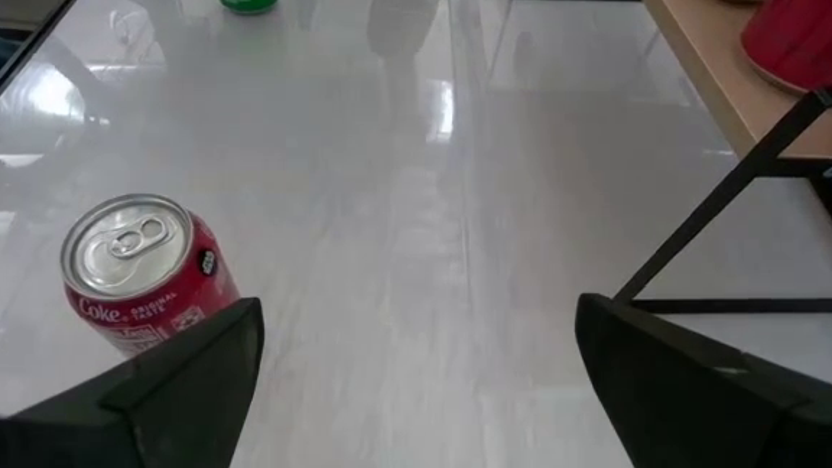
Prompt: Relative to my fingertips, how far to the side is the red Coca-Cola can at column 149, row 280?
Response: left 10.3 centimetres

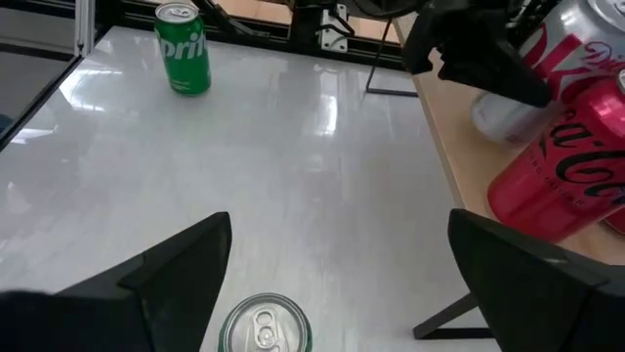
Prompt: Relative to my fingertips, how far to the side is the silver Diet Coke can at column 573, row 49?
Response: right 16.4 centimetres

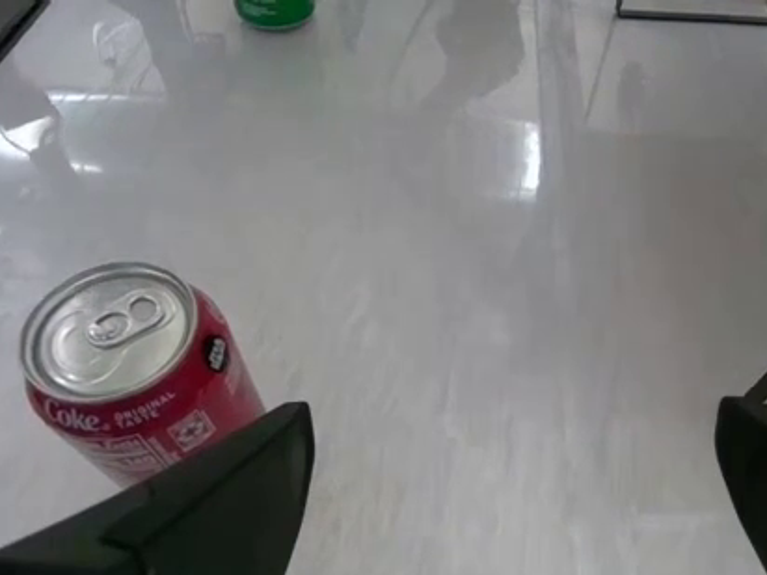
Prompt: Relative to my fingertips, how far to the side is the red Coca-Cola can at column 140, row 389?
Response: left 10.9 centimetres

